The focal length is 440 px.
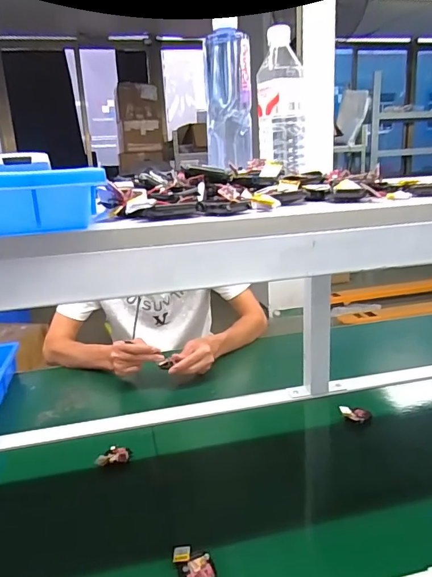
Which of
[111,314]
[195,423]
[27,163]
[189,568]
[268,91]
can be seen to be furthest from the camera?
[111,314]

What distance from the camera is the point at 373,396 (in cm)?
84.2

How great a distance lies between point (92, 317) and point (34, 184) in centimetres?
92.2

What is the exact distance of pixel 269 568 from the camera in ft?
1.728

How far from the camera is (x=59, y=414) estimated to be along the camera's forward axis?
2.855ft

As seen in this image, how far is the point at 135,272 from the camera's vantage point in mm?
348

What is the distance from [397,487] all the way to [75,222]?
0.649 meters

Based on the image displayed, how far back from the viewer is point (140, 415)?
2.774ft

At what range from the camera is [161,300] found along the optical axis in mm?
1170

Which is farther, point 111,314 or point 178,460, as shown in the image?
point 111,314

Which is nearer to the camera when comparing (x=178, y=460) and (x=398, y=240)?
(x=398, y=240)

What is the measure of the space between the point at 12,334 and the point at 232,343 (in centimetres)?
170.2

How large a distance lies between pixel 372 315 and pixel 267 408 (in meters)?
1.847

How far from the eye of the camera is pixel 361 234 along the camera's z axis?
38.5cm

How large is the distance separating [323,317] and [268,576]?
17.85 inches

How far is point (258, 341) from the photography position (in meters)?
1.162

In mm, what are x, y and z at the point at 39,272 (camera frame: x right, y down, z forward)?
(-136, -12, 341)

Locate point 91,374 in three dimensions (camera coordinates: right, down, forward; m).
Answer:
(-0.287, 0.198, 1.018)

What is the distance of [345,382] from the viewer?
0.884m

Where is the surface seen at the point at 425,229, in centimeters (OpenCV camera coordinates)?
(18.7, -5.2, 39.5)

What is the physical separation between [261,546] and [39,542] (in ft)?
1.221

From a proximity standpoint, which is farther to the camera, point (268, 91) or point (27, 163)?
point (268, 91)

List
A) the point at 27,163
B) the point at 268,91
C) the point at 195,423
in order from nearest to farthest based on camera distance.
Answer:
the point at 27,163 < the point at 268,91 < the point at 195,423
